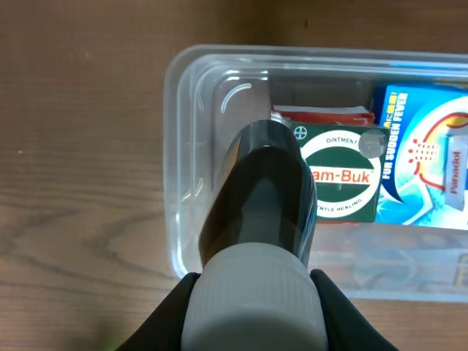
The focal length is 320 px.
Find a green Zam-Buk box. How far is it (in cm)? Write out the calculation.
Position in the image: (342, 149)
Edge pixels: (335, 221), (339, 124)
Apparent size = sqrt((339 - 335)^2 + (221 - 124)^2) = 97 px
True size: about 6.1 cm
Depth = focal length * true size / apparent size = 320 * 6.1 / 97 = 20.1 cm
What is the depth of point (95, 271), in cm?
29.1
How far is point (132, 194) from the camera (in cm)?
27.0
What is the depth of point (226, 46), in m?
0.24
